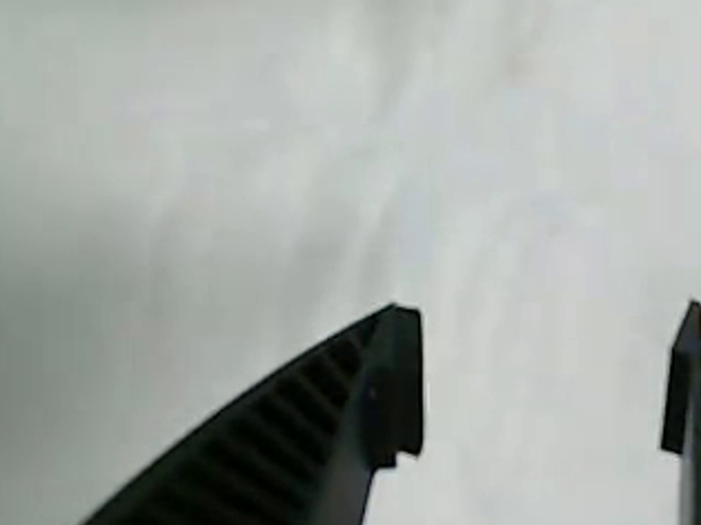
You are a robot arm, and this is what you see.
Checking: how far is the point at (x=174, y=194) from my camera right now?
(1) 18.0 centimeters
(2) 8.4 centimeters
(1)
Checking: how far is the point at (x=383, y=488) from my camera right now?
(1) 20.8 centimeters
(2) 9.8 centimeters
(1)
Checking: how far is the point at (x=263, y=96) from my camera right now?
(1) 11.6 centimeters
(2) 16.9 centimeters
(2)
